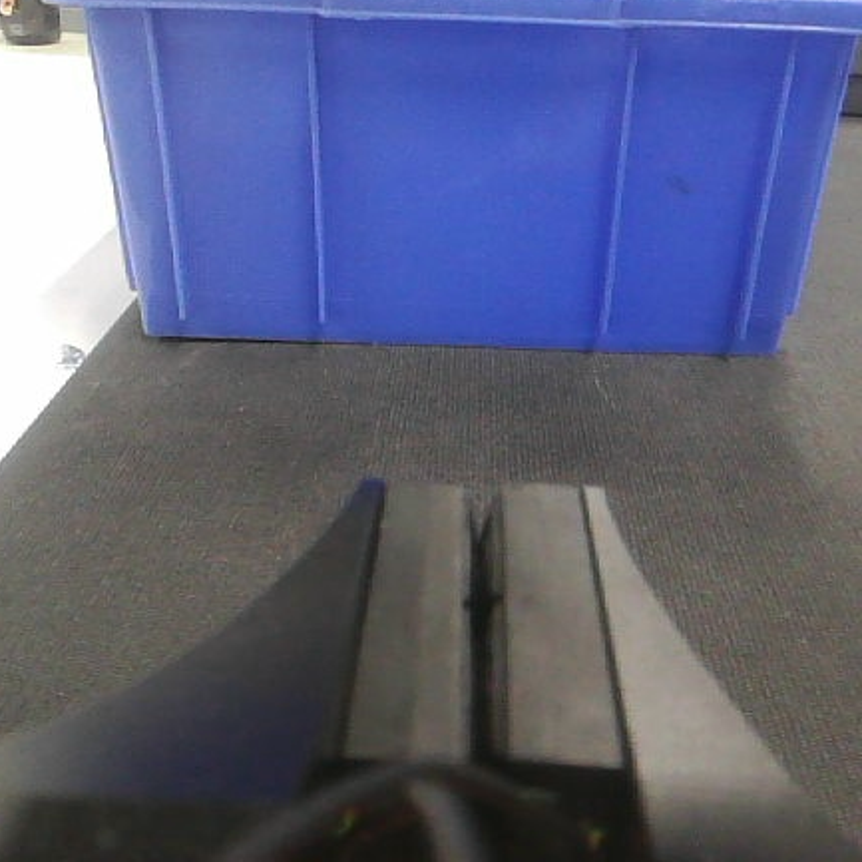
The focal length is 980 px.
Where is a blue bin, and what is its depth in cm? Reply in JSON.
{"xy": [464, 168], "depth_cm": 43.2}
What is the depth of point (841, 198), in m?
0.74
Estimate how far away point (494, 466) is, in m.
0.38
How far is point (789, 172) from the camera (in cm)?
43.5
